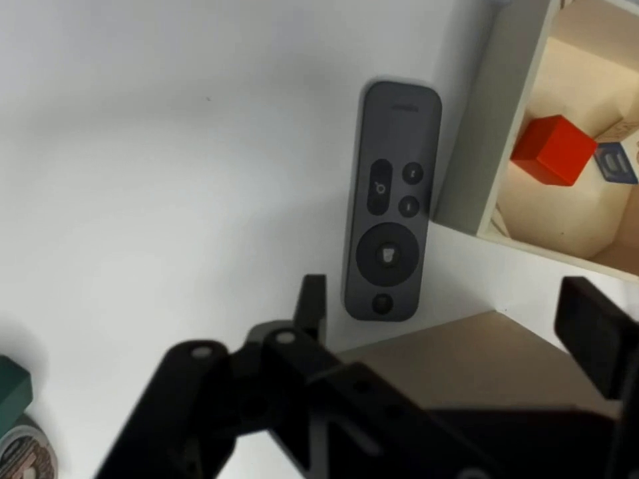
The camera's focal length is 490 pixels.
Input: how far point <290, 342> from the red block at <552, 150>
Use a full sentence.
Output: The distance separating point <290, 342> and the red block at <552, 150> is roughly 21.7 cm.
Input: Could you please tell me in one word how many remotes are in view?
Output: One
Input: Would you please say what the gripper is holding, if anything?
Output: It doesn't appear to be holding anything.
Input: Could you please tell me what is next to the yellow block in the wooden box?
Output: The block is red, not yellow.
